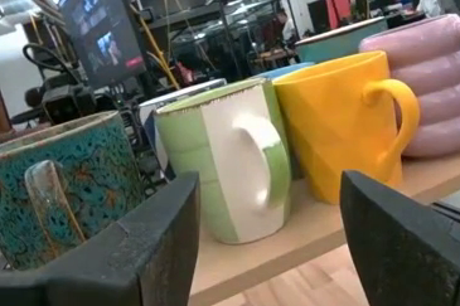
<question>depth of the green mug @ column 221, row 127</question>
<answer>Around 0.256 m</answer>
<question>Could you estimate how far the lilac mug @ column 431, row 62 is from the camera?</question>
<answer>Around 0.308 m</answer>
<question>Align with the green mug @ column 221, row 127: left or right?</question>
<answer>Left</answer>
<question>Should you shift left or right to be lined up with the lilac mug @ column 431, row 62?</question>
<answer>Right</answer>
